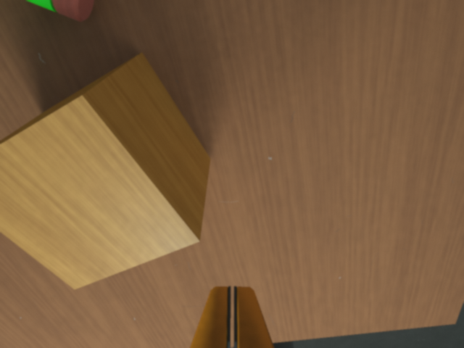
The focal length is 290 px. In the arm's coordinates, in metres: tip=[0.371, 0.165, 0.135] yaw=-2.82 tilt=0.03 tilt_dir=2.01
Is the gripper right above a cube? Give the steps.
Cube: at (104, 178)
Spot straight below the gripper: (232, 185)
Gap right in the picture ≈ -0.037 m
Gap up in the picture ≈ 0.041 m
Picture right, in the arm's axes = (cos(yaw), sin(yaw)) = (cos(-2.82), sin(-2.82)) = (-0.949, -0.316)
Picture up, in the arm's axes = (-sin(yaw), cos(yaw)) = (0.316, -0.949)
Move = gap right × picture right + gap up × picture up = -0.037 × (-0.949, -0.316) + 0.041 × (0.316, -0.949) = (0.048, -0.027) m
Target = tip + move = (0.371, 0.165) + (0.048, -0.027) = (0.419, 0.138) m
Distance to move = √(0.048² + (-0.027)²) = 0.055 m
Lined up (within 0.02 m)? 0.055 ≥ 0.02, so no
